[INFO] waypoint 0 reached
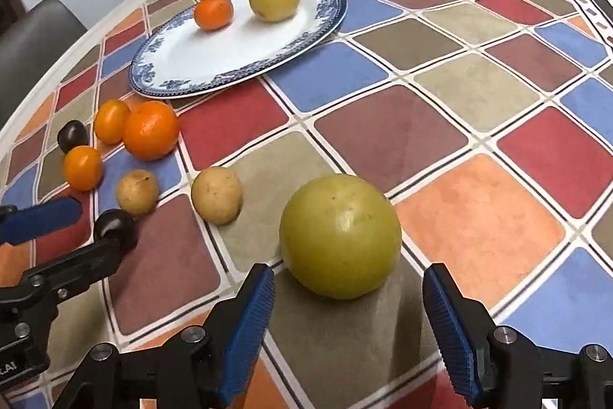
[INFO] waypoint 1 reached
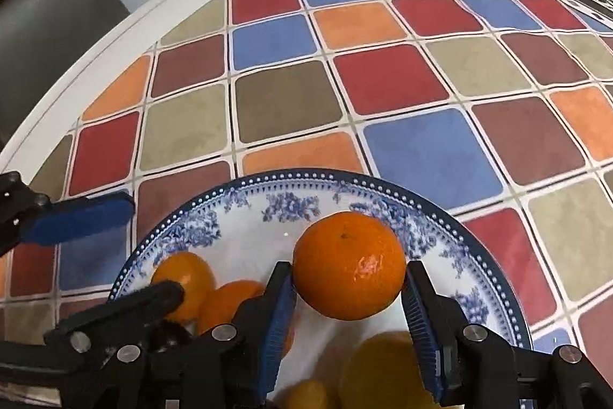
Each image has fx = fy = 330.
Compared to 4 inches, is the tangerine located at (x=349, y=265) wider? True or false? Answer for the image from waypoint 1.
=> false
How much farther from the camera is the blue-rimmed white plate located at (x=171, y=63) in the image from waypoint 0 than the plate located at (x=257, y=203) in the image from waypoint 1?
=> 3.7 inches
